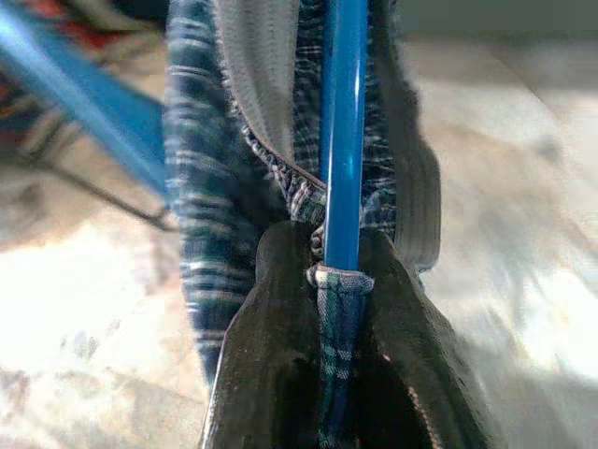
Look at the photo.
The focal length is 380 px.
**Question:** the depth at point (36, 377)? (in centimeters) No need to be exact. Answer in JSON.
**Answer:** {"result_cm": 102}

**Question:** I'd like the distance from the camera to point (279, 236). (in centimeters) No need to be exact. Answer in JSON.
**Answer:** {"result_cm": 8}

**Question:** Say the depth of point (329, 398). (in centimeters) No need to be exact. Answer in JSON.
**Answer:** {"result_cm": 6}

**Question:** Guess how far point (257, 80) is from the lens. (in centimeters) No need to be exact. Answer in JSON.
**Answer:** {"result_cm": 10}

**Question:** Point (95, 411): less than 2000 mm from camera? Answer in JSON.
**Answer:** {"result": true}

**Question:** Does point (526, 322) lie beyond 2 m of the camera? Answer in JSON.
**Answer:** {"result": false}

